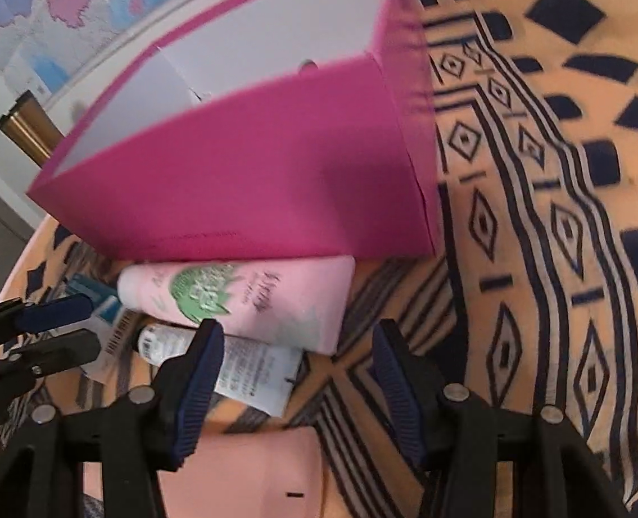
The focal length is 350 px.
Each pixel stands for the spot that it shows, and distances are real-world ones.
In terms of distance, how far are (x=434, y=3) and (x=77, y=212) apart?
0.345 metres

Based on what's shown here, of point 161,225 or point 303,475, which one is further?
point 161,225

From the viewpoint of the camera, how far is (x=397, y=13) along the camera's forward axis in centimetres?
11.7

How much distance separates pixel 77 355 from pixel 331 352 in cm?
13.0

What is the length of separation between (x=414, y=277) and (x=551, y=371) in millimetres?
76

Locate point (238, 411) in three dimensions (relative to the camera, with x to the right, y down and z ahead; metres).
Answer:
(-0.037, 0.074, 0.151)

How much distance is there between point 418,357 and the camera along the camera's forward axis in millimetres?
95

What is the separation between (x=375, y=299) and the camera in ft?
0.520

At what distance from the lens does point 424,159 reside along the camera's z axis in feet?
0.453

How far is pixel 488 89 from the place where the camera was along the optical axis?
0.209 metres

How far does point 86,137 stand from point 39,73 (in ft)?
1.494

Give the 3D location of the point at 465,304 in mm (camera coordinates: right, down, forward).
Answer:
(62, 20, 137)

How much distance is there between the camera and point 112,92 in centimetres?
27.5

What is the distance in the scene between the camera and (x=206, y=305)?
168 mm

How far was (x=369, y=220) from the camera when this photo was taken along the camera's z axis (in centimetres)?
14.3

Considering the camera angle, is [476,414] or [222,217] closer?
[476,414]

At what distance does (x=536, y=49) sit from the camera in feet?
0.699

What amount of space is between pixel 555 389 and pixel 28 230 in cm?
167.9

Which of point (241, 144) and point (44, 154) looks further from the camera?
point (44, 154)

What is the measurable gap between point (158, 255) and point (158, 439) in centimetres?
19.6

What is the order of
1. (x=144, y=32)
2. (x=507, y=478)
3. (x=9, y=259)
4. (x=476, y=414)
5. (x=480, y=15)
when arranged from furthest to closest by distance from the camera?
(x=9, y=259)
(x=144, y=32)
(x=480, y=15)
(x=507, y=478)
(x=476, y=414)

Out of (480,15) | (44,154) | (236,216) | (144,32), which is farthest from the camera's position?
(44,154)

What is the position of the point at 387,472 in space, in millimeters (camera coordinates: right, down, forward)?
(27, 81, 112)
